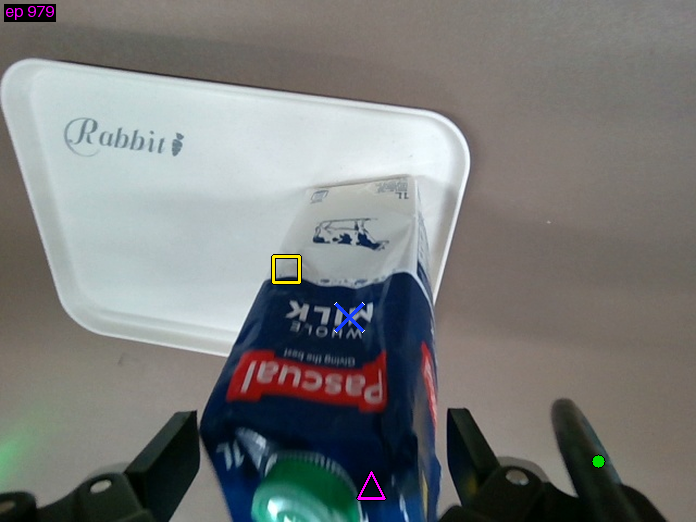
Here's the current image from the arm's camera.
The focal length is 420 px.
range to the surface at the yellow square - 19.4 cm.
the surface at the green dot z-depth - 10.4 cm.
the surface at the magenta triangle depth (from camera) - 11.6 cm.
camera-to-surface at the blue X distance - 16.3 cm.
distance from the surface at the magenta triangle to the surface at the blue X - 6.3 cm.
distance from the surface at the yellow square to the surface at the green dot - 13.6 cm.
